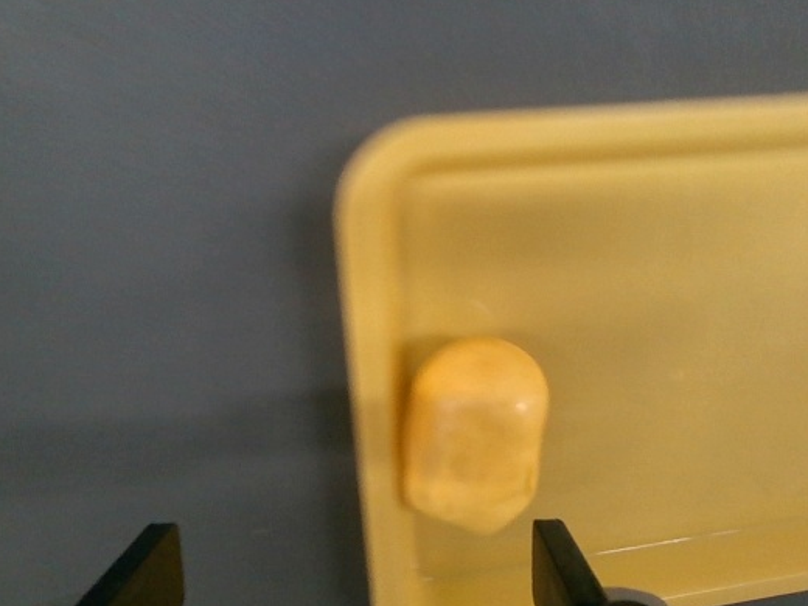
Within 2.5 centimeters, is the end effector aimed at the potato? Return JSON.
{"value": false}
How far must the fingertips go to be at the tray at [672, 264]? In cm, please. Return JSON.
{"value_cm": 20.4}
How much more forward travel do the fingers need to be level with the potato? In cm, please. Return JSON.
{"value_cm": 8.0}
